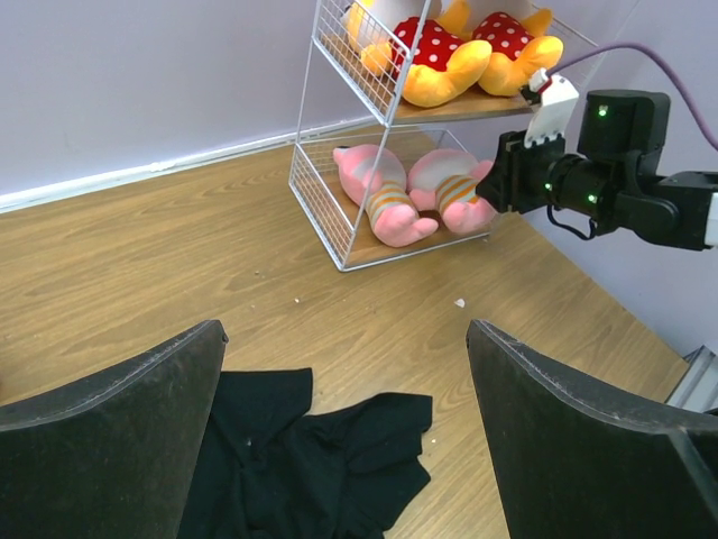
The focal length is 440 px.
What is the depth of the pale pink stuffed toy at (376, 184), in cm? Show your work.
Physical size ≈ 16.7 cm
Endpoints: (354, 147), (412, 242)
Size in pixels = √((412 - 354)² + (242 - 147)²) = 111 px
Distance from the camera = focal length · physical size / size in pixels = 440 · 16.7 / 111 = 66.2 cm
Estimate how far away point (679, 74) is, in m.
0.606
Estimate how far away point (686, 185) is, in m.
0.375
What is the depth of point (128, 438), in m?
0.091
